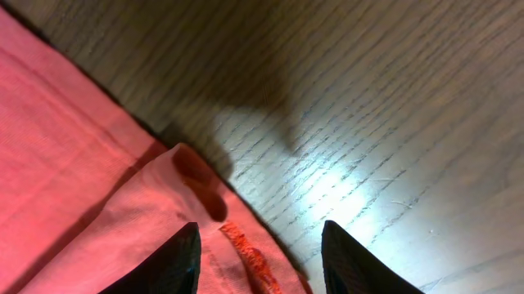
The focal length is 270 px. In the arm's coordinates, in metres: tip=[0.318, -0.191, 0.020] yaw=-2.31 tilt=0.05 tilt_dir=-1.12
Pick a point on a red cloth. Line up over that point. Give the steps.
Red cloth: pixel (93, 209)
Where the gripper would land: (258, 194)
Gap right in the image ≈ -0.079 m
Gap up in the image ≈ -0.008 m
Image right, in the arm's axes = (cos(yaw), sin(yaw)) = (cos(-2.31), sin(-2.31)) = (-0.674, -0.739)
Image up, in the arm's axes = (-sin(yaw), cos(yaw)) = (0.739, -0.674)
Move = gap right × image right + gap up × image up = -0.079 × (-0.674, -0.739) + (-0.008) × (0.739, -0.674) = (0.047, 0.064) m
Target = tip + move = (0.318, -0.191) + (0.047, 0.064) = (0.365, -0.127) m
Distance to move = √(0.047² + 0.064²) = 0.079 m
Lined up already (within 0.02 m)? 0.079 ≥ 0.02, so no
